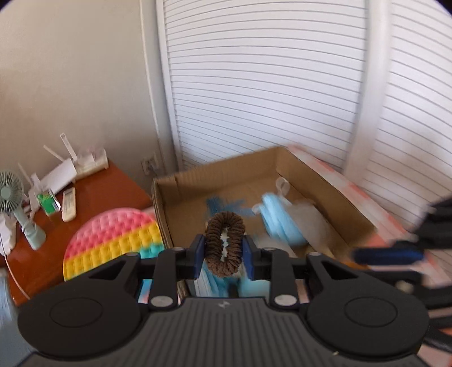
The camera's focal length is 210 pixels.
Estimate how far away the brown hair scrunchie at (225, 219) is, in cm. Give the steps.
Physical span: about 5.2 cm
Opposite edges: (220, 277), (227, 211)
Span in the image = sqrt((227 - 220)^2 + (277 - 211)^2) = 66 px
Depth = focal length * physical span / span in the image = 210 * 5.2 / 66 = 16.5 cm
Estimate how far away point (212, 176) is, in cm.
37.8
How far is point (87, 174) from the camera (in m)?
0.587
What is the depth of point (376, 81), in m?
0.283
